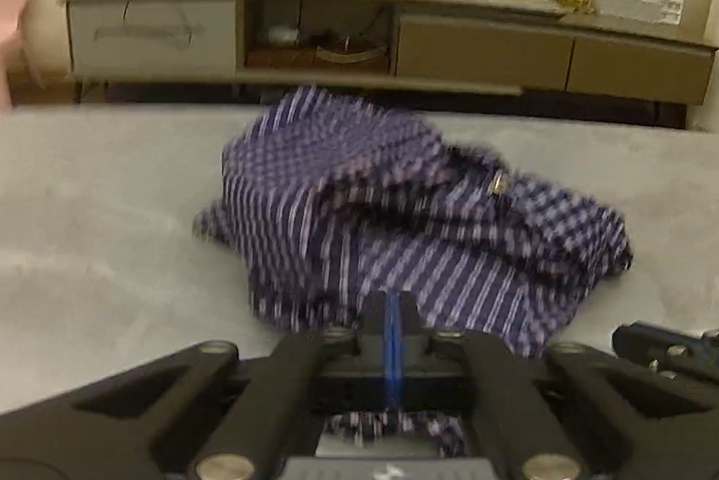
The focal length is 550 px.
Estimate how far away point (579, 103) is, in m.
1.846
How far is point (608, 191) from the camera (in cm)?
60.3
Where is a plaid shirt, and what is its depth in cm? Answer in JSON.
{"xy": [343, 201], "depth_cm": 34.8}
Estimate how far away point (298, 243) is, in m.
0.335
